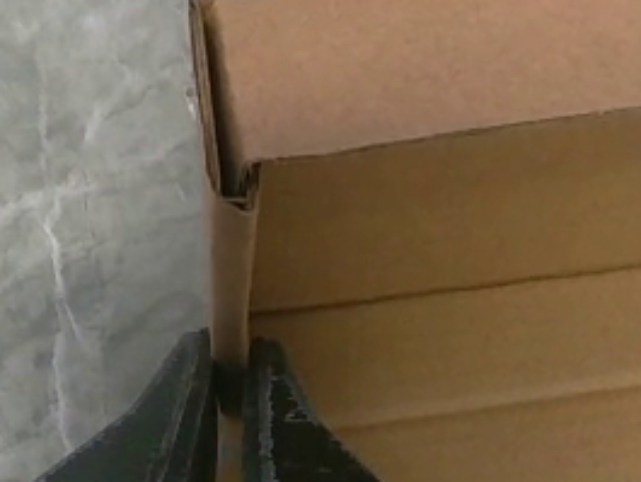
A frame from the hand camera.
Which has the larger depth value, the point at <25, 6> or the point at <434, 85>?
The point at <25, 6>.

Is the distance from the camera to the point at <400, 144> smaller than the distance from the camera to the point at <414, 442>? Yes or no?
Yes.

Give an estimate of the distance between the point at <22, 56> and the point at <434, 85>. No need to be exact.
9cm.

